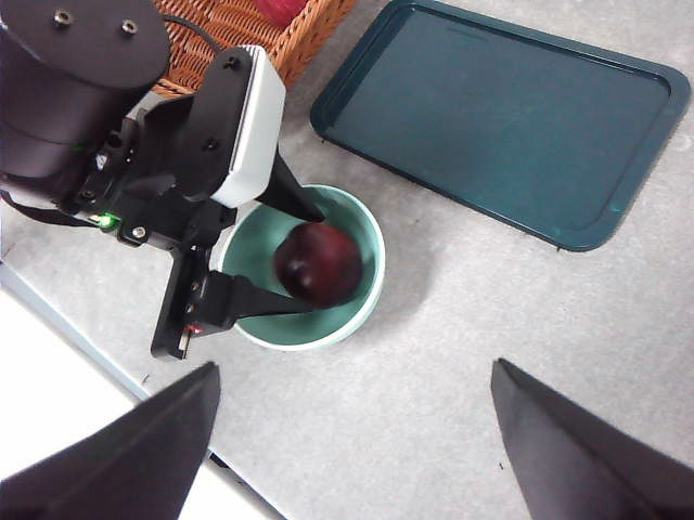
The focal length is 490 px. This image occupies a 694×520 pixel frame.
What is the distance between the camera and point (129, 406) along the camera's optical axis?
0.388 m

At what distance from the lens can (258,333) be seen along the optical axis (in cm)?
32.6

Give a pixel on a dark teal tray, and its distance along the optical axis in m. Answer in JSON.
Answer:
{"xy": [500, 118], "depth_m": 0.391}

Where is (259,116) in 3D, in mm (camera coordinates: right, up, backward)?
(-40, 59, -203)

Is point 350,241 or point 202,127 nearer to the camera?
point 202,127

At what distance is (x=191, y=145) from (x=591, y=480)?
0.612 ft

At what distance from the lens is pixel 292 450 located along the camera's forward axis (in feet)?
1.122

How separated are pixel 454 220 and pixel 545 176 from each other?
73 mm

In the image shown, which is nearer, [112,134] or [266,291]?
[112,134]

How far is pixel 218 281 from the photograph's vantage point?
27.1 centimetres

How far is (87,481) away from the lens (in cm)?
7.3

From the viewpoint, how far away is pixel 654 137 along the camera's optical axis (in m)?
0.349

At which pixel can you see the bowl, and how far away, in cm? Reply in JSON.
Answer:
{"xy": [369, 287], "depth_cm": 34.4}

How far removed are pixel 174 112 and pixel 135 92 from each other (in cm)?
5.2

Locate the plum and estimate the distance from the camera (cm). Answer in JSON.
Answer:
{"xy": [318, 263], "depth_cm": 32.1}

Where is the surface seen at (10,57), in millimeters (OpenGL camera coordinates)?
(-106, 62, -150)

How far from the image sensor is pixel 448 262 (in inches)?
14.26

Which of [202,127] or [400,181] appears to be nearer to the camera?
[202,127]

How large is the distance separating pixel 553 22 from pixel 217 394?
0.424 metres

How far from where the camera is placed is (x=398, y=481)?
317 mm
